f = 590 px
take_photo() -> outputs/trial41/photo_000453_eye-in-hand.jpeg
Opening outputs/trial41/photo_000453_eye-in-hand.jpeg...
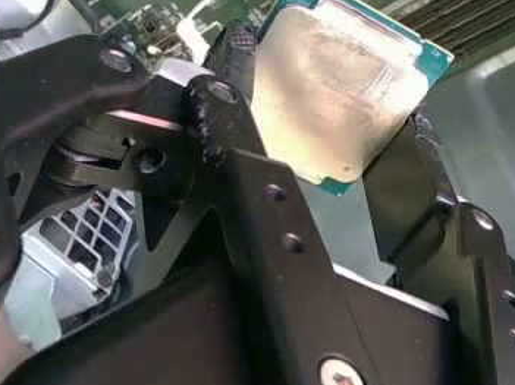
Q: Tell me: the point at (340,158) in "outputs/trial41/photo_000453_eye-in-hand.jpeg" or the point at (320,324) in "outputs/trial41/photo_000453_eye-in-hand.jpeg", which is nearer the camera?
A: the point at (320,324) in "outputs/trial41/photo_000453_eye-in-hand.jpeg"
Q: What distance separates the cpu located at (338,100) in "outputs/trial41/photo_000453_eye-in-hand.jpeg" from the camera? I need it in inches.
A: 5.6 inches
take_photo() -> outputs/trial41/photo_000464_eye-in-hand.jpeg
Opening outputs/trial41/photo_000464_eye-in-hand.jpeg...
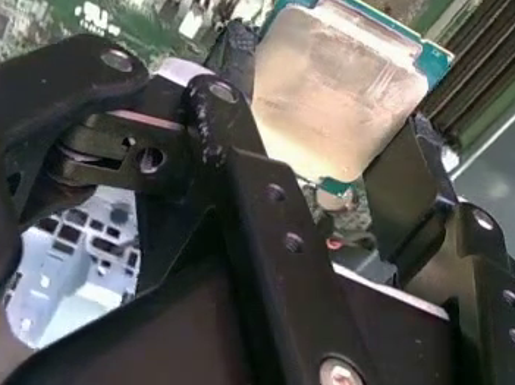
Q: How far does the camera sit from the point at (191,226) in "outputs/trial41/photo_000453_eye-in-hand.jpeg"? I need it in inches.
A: 3.7 inches
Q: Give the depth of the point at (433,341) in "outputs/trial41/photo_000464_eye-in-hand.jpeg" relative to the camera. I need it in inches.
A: 3.4 inches
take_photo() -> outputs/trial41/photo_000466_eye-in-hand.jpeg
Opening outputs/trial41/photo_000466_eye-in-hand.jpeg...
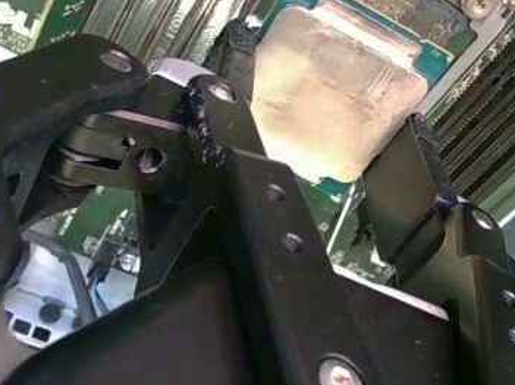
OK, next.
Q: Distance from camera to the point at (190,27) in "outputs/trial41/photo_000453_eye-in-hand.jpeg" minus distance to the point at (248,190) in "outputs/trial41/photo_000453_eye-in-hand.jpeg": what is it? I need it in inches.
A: 7.0 inches
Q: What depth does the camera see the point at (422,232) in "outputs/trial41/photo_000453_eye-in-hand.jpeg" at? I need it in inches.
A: 4.9 inches
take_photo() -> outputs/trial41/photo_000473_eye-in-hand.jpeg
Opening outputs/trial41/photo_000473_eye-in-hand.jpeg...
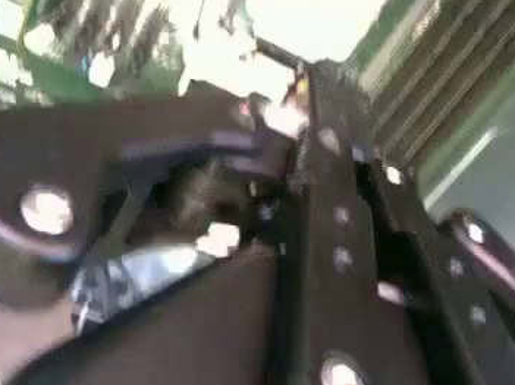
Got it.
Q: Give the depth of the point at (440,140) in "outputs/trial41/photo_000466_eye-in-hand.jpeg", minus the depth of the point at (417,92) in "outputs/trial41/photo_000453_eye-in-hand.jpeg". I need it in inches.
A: 2.7 inches
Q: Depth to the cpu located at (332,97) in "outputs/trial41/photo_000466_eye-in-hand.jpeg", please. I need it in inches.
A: 5.6 inches
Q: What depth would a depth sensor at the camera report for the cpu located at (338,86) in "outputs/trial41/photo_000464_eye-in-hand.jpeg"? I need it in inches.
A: 5.6 inches
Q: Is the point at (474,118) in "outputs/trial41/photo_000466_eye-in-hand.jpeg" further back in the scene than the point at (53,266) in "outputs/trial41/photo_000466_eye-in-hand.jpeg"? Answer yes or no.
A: no
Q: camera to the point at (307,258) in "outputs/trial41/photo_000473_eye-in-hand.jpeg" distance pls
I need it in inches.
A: 3.1 inches
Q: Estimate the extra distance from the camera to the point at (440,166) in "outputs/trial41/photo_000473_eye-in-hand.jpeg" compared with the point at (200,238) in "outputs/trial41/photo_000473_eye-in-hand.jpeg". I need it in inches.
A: 5.0 inches
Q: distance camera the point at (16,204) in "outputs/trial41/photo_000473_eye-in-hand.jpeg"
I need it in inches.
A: 2.7 inches
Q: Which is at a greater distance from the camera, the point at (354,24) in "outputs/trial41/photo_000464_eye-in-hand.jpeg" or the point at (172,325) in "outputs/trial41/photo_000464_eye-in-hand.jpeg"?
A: the point at (354,24) in "outputs/trial41/photo_000464_eye-in-hand.jpeg"
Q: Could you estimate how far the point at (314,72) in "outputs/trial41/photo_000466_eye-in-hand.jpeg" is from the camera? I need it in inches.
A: 5.4 inches
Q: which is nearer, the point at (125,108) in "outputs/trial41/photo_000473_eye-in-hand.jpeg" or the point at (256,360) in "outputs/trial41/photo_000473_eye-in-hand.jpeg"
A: the point at (256,360) in "outputs/trial41/photo_000473_eye-in-hand.jpeg"
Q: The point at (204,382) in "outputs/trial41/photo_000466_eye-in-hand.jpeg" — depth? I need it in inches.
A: 2.5 inches
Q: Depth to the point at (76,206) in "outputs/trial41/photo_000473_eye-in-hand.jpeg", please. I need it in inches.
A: 2.9 inches
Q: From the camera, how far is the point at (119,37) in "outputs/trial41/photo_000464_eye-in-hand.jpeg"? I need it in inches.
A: 10.1 inches
